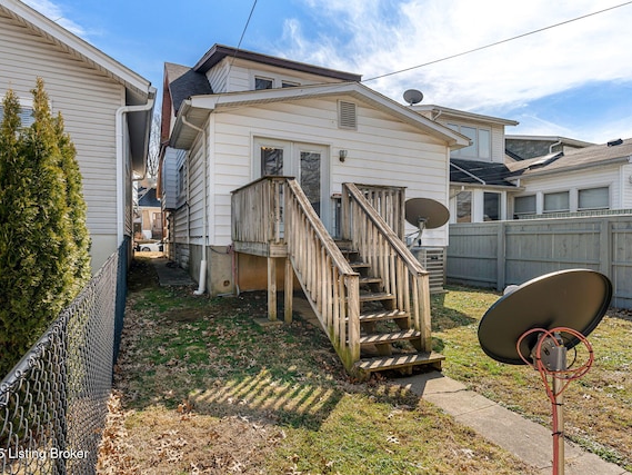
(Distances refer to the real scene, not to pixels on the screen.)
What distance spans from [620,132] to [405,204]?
1592cm

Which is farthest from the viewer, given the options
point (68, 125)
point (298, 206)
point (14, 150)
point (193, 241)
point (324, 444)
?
point (193, 241)

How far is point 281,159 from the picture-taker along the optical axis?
8076 millimetres

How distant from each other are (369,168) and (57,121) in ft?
20.1

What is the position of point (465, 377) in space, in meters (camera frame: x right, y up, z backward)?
(1.66, -1.55, -4.18)

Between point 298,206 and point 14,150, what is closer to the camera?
point 14,150

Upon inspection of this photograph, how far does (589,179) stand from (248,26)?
13172mm

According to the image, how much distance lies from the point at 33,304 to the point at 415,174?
832 centimetres

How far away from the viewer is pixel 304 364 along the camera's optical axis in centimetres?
445

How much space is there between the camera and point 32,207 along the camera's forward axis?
3.51 meters

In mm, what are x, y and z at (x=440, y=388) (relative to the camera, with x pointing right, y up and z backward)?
(1282, -1554, -3896)

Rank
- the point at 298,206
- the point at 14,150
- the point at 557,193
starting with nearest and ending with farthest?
the point at 14,150, the point at 298,206, the point at 557,193

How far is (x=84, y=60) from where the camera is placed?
754cm

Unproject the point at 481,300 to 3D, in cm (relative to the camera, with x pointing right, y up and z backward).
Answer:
(373, -143, -853)

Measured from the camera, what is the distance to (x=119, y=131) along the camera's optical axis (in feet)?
25.9

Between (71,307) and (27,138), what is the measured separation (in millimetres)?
2524

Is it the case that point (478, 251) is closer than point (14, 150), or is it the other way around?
point (14, 150)

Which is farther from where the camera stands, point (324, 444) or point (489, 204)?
point (489, 204)

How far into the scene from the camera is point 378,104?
8.66m

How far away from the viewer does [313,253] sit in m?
5.03

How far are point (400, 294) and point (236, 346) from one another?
7.42 ft

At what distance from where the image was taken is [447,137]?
31.6ft

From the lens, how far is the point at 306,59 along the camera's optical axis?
34.6ft
